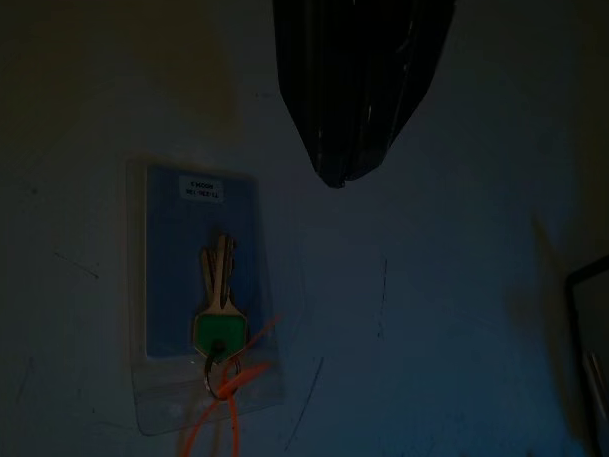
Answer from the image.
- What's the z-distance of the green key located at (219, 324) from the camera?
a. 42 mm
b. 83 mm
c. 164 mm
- c
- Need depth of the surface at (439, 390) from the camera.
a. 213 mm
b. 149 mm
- a
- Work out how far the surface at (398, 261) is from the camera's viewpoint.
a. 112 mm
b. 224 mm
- b
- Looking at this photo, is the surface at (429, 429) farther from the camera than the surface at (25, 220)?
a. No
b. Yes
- b
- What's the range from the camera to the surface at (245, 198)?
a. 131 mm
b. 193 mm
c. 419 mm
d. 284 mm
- b
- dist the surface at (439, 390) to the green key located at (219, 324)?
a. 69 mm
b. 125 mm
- b
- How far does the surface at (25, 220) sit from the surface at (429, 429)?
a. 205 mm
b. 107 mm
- a
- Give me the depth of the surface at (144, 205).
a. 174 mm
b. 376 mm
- a
